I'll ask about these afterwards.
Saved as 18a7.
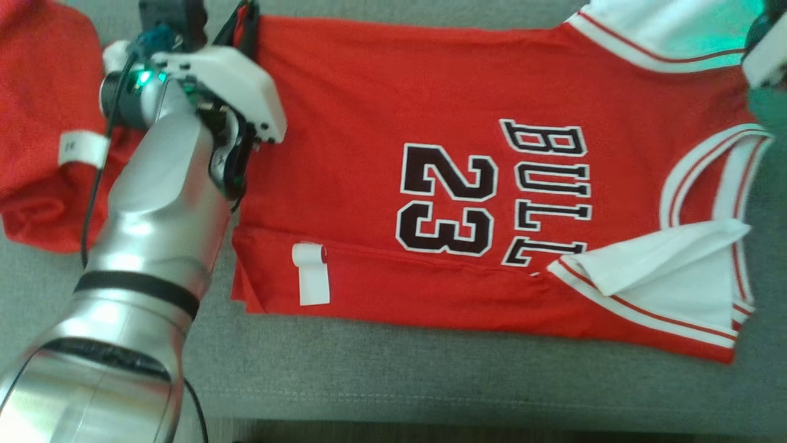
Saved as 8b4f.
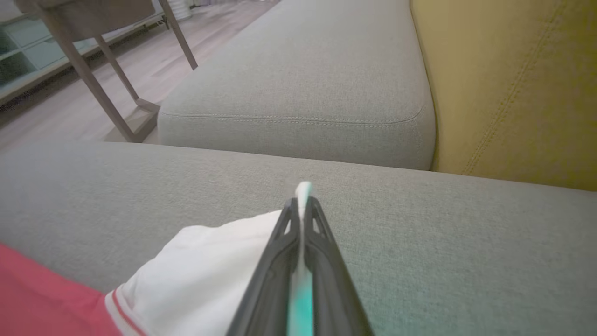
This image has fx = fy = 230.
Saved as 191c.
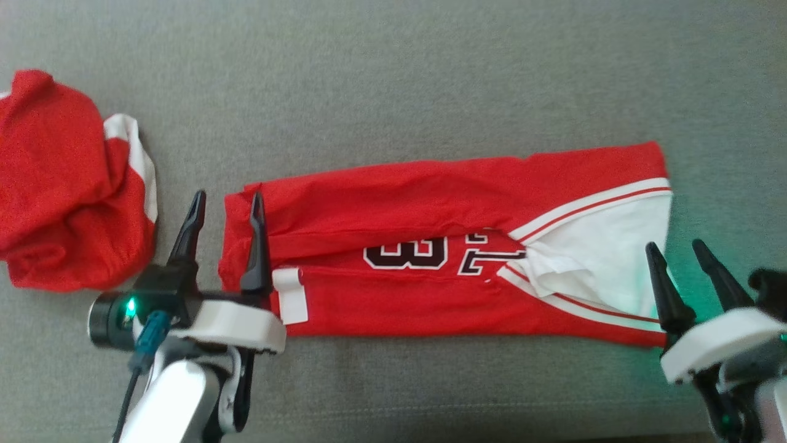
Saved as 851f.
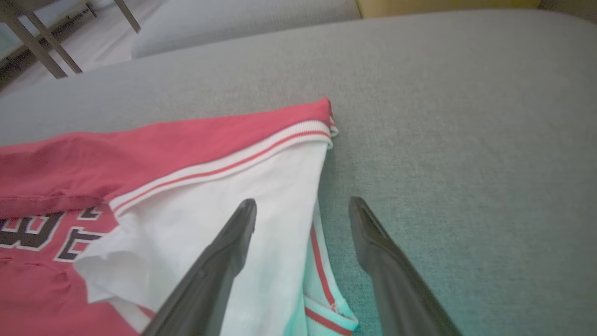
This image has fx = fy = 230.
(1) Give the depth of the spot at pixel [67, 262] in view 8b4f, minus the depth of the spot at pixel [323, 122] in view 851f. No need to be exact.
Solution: 4 centimetres
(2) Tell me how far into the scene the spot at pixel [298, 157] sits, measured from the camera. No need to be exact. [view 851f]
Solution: Roughly 14 centimetres
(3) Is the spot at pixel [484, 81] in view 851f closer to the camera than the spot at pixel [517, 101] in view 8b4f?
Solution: Yes
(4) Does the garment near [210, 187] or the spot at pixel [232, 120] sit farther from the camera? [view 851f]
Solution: The spot at pixel [232, 120]
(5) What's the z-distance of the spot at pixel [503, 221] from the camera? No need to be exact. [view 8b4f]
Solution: Roughly 18 centimetres
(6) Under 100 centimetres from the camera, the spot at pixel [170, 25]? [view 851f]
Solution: Yes
